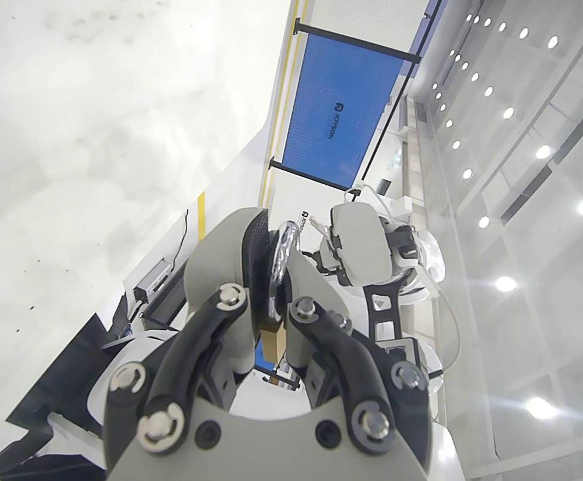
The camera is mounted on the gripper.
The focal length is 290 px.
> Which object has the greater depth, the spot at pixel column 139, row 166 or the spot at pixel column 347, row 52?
The spot at pixel column 347, row 52.
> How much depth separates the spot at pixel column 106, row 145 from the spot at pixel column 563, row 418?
Roughly 18 feet.
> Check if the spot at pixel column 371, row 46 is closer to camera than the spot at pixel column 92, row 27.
Nope.
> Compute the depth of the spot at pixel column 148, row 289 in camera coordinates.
Roughly 5 feet.
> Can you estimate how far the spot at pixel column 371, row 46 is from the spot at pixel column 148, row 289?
Roughly 9 feet.
